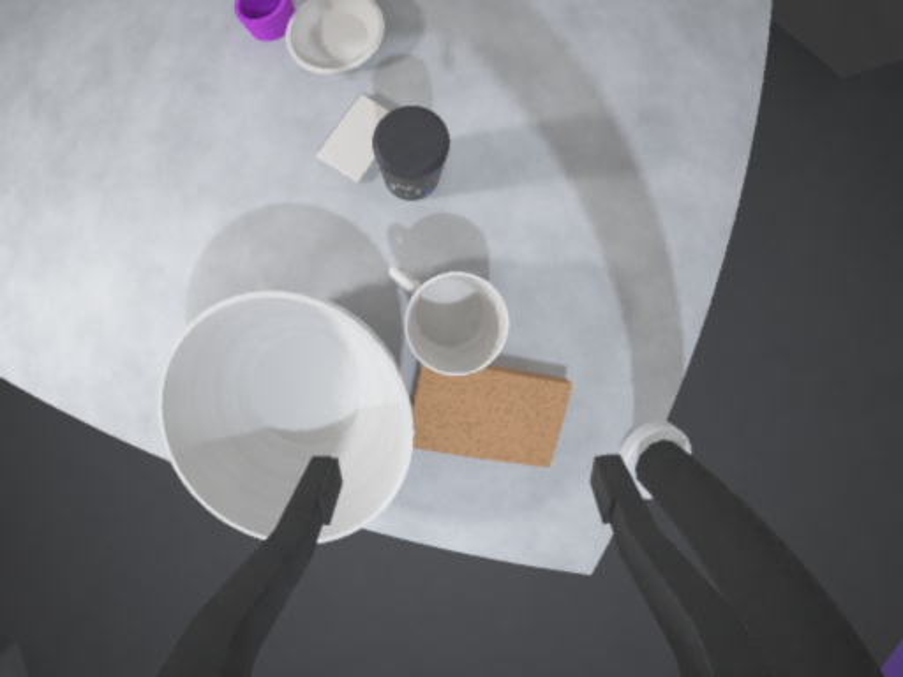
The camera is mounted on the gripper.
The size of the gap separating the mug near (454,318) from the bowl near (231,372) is 15 millimeters.
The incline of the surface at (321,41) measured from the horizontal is 0°.
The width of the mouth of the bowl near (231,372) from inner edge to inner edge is 207 millimeters.
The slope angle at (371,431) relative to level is 50°.
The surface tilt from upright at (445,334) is 89°.
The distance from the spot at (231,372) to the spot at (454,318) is 223 millimeters.
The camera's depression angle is 79°.
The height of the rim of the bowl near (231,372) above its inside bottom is 106 millimeters.
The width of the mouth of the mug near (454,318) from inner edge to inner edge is 79 millimeters.
